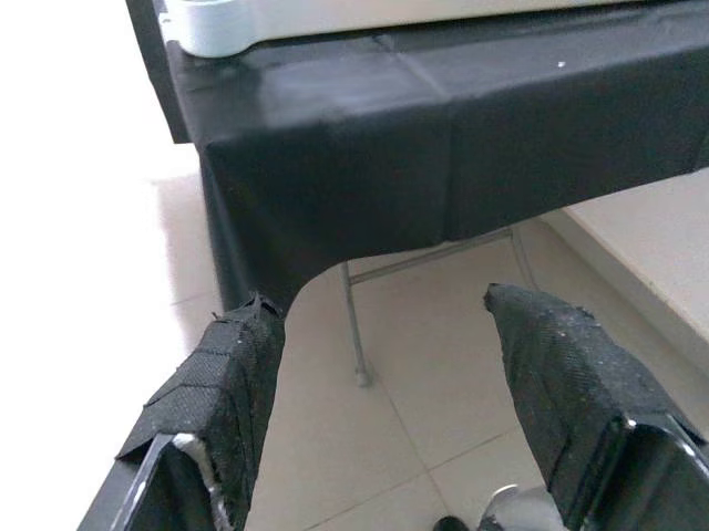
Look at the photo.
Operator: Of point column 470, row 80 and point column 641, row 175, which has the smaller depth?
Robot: point column 470, row 80
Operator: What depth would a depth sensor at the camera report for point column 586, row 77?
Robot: 35.6cm
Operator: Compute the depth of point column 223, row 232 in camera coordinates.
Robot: 29.6cm
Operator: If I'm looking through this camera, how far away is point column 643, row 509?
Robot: 6.1cm
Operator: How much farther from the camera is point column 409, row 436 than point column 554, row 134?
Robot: 52.2cm
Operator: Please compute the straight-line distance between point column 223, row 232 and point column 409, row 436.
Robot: 72.7cm
